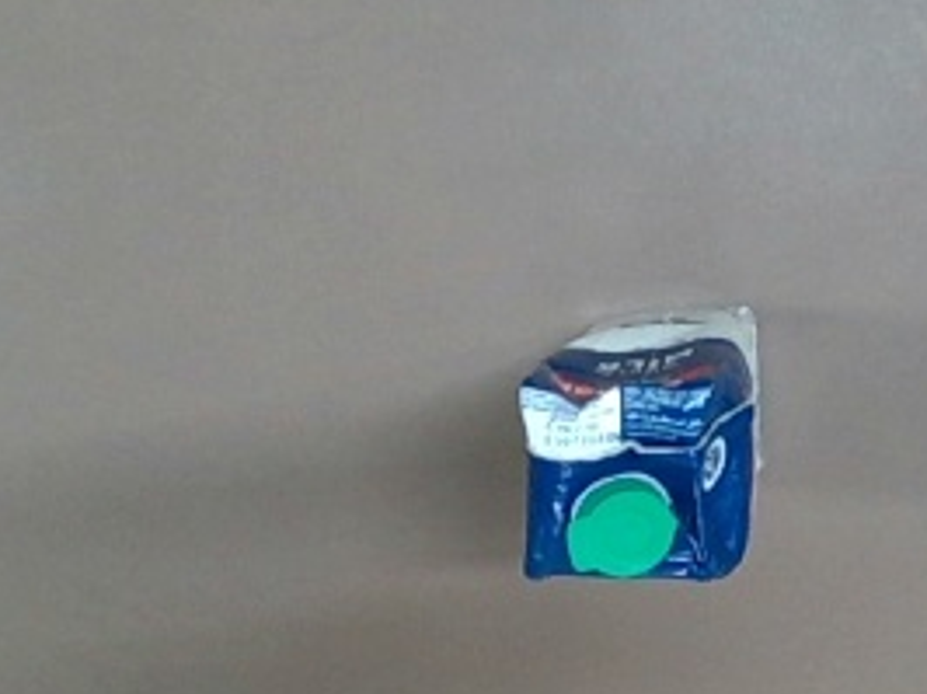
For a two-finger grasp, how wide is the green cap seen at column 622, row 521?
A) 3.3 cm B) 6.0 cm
A
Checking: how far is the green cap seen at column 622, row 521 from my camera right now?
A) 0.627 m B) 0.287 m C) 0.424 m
C
